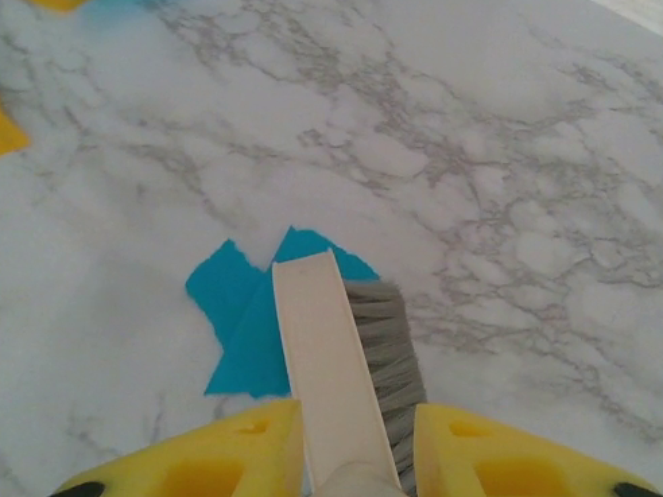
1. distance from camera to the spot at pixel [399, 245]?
258 millimetres.
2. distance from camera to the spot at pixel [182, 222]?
245 millimetres.
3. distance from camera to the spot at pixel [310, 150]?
269 millimetres.
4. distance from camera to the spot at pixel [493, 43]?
315 millimetres.
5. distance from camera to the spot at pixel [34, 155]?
246 millimetres.
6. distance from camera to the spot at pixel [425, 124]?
285 millimetres.
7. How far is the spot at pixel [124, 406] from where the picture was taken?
216 millimetres.
